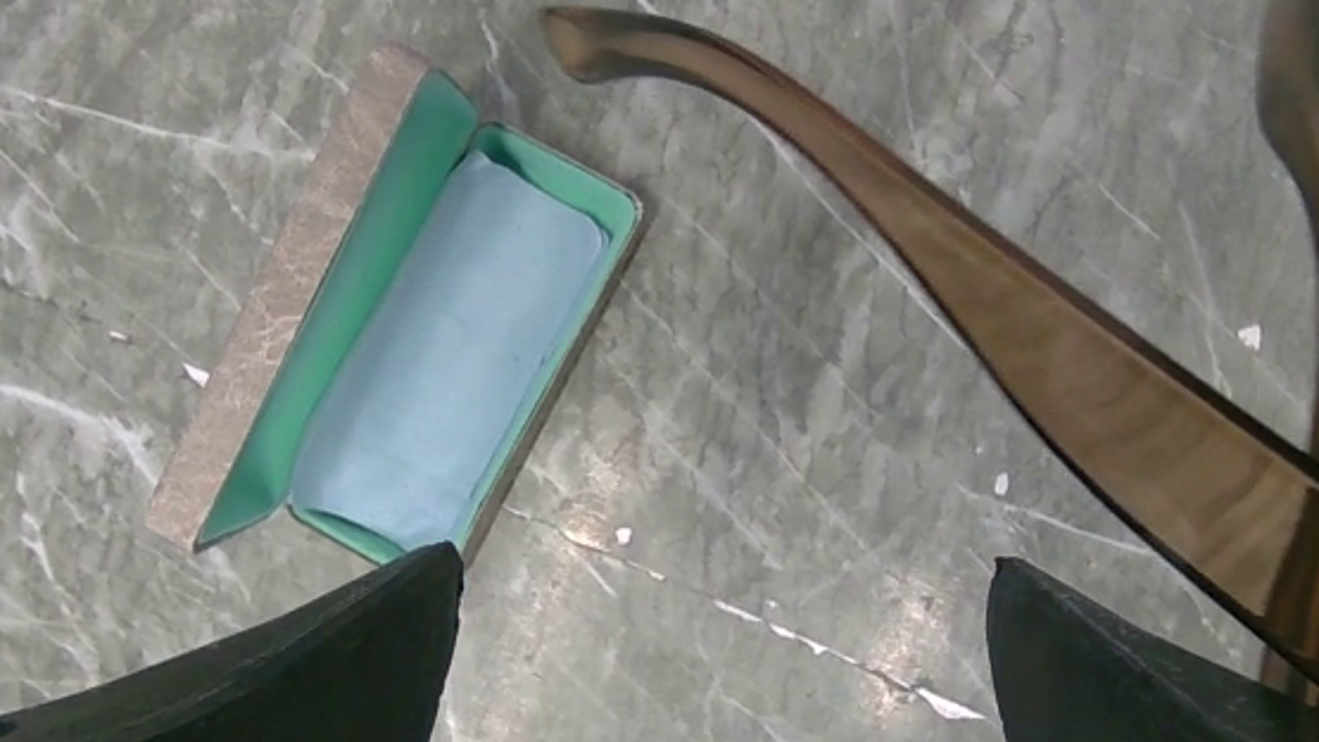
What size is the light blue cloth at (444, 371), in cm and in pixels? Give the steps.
Real size ≈ 13.8 cm
Opposite edges: (362, 524), (543, 192)
Size in the image = √((543 - 362)² + (524 - 192)²) = 378 px
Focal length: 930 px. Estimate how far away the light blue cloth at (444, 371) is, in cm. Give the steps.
Depth = focal length × real size / size in the image = 930 × 13.8 / 378 = 34.0 cm
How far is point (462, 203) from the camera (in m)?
0.321
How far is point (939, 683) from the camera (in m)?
0.355
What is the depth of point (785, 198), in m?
0.338
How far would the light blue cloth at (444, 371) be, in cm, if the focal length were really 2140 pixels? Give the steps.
Depth = focal length × real size / size in the image = 2140 × 13.8 / 378 = 78.1 cm
